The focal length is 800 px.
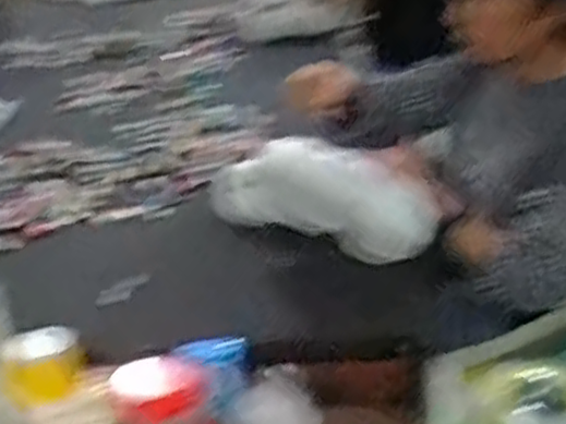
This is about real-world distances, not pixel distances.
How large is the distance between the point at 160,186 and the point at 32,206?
8.69 inches

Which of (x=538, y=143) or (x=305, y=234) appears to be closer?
(x=305, y=234)

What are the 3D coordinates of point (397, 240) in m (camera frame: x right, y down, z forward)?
(0.169, 0.042, 1.181)

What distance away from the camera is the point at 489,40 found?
1.311m

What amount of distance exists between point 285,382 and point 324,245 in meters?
0.275

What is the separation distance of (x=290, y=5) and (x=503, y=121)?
1.068m

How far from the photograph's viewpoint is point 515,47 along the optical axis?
129.1 centimetres

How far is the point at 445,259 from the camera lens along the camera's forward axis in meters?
1.218

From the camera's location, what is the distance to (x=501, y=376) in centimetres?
89.6

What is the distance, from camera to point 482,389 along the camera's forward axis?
880 mm

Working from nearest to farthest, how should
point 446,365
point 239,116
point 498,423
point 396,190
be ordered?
point 498,423
point 446,365
point 396,190
point 239,116

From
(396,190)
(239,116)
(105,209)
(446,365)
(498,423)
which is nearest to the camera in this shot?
(498,423)

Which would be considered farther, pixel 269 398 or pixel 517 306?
pixel 517 306

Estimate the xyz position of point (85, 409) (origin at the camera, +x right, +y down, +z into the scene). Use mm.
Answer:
(-229, 229, 920)

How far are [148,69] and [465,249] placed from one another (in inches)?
42.26

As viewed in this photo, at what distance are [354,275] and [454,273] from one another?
0.153 metres

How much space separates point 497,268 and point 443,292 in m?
0.091

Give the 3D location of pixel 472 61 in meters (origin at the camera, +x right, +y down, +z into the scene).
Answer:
(0.316, -0.249, 1.362)

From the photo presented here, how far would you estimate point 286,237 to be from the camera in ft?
3.952

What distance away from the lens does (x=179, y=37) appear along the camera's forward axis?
2448 mm

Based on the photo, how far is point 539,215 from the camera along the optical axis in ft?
3.873

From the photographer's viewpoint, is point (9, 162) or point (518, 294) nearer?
point (518, 294)

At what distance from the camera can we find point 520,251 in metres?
1.202
